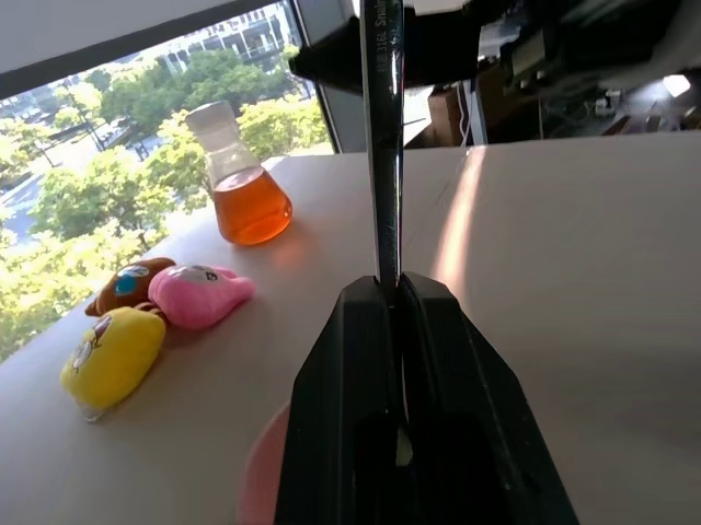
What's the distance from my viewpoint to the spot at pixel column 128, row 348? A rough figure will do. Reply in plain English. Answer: From the lens, the spot at pixel column 128, row 348 is about 38 centimetres away.
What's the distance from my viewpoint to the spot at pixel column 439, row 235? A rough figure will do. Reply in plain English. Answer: From the lens, the spot at pixel column 439, row 235 is about 41 centimetres away.
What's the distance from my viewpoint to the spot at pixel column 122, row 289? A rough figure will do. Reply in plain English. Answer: From the lens, the spot at pixel column 122, row 289 is about 47 centimetres away.
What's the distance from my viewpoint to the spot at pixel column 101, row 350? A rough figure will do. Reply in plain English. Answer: From the lens, the spot at pixel column 101, row 350 is about 38 centimetres away.
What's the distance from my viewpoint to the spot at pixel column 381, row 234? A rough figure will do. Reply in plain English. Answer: From the lens, the spot at pixel column 381, row 234 is about 9 centimetres away.
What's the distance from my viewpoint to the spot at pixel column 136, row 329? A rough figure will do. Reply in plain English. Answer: From the lens, the spot at pixel column 136, row 329 is about 39 centimetres away.
